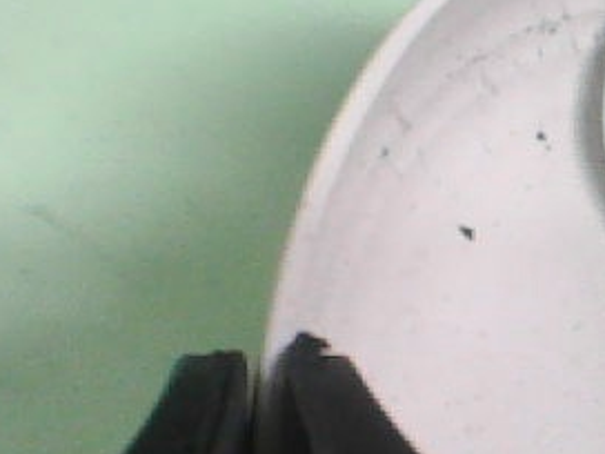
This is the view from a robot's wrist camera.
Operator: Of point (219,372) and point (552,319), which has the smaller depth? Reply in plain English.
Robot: Looks like point (219,372).
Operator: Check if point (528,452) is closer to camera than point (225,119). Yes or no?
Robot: yes
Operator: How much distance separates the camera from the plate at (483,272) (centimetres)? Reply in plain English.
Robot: Close to 16.9 cm.
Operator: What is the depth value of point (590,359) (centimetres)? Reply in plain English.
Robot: I'd say 18.0 cm.
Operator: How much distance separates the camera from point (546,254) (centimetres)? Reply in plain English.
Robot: Depth: 17.8 cm.
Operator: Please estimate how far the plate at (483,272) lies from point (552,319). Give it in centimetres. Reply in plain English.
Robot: They're about 1.6 cm apart.
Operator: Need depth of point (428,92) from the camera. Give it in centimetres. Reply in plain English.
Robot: Roughly 16.4 cm from the viewpoint.
